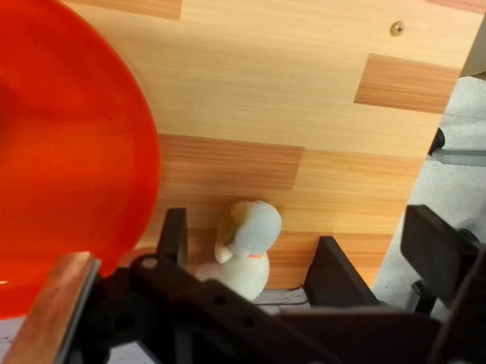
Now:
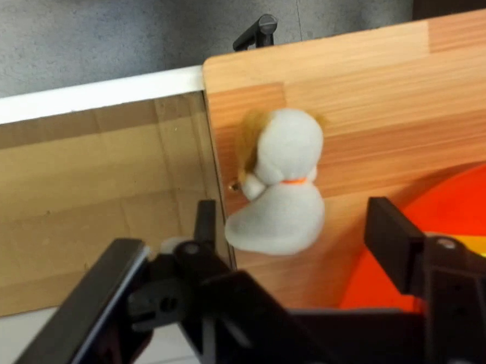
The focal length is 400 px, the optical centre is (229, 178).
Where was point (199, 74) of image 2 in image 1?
out of view
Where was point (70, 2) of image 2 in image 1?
out of view
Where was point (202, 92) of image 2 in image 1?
out of view
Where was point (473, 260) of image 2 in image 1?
on the gripper
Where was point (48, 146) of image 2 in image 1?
out of view
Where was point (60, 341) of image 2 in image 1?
on the gripper
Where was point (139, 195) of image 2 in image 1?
out of view
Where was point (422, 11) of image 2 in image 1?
out of view
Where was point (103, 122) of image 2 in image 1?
out of view
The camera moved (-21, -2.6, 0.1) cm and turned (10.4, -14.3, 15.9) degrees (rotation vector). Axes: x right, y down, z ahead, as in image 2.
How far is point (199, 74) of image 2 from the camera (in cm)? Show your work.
Match in image 1: out of view, so can't triangulate
Depth by eye ≈ 18.8 cm
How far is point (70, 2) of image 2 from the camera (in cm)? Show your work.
Match in image 1: out of view, so can't triangulate
Depth by eye ≈ 65.4 cm
